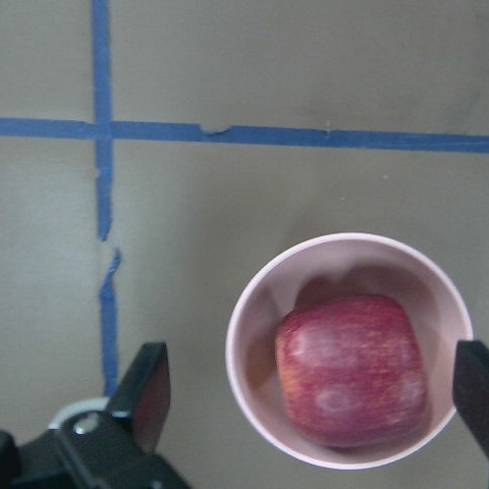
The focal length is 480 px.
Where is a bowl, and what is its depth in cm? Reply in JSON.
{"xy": [344, 264], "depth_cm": 26.1}
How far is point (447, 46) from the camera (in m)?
0.26
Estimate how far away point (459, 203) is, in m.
0.27
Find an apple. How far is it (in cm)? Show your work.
Location: (351, 374)
Opposite edges: (335, 298), (366, 444)
Size in pixels = sqrt((366 - 335)^2 + (444 - 298)^2) = 149 px
Actual size: about 6.8 cm
Depth = focal length * actual size / size in pixels = 480 * 6.8 / 149 = 21.9 cm
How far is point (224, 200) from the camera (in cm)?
27.1
